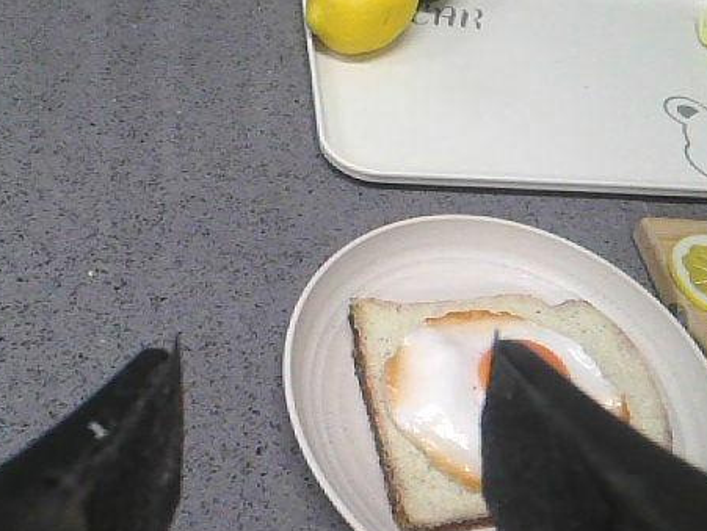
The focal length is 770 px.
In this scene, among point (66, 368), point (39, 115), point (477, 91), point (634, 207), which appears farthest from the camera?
point (477, 91)

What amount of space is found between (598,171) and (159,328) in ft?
0.964

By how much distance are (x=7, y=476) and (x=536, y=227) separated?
39.9 cm

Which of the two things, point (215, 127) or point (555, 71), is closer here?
point (215, 127)

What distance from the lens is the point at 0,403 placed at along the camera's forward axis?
12.61 inches

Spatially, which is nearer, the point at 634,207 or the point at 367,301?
the point at 367,301

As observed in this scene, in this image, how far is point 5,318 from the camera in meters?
0.346

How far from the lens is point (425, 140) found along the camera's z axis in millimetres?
479

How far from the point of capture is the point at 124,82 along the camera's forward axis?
18.45 inches

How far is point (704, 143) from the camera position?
533 mm

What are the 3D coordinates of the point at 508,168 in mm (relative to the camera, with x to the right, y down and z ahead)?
(96, -60, 476)

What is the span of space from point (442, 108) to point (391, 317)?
19.7 cm

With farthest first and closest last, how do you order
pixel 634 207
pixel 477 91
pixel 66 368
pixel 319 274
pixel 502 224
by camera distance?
pixel 477 91, pixel 634 207, pixel 502 224, pixel 319 274, pixel 66 368

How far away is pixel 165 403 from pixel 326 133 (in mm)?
368

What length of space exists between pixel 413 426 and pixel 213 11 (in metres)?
0.348

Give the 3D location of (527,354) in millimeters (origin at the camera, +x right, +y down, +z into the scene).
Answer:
(24, 12, 110)

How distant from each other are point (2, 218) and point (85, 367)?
10.0cm

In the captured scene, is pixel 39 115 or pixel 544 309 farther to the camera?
pixel 39 115

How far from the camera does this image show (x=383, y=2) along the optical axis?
48.9cm

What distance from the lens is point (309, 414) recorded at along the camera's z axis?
0.329m

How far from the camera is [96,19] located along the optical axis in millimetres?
507

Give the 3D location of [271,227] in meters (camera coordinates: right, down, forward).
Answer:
(-0.044, -0.020, 0.411)

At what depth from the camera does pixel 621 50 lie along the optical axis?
0.594 metres
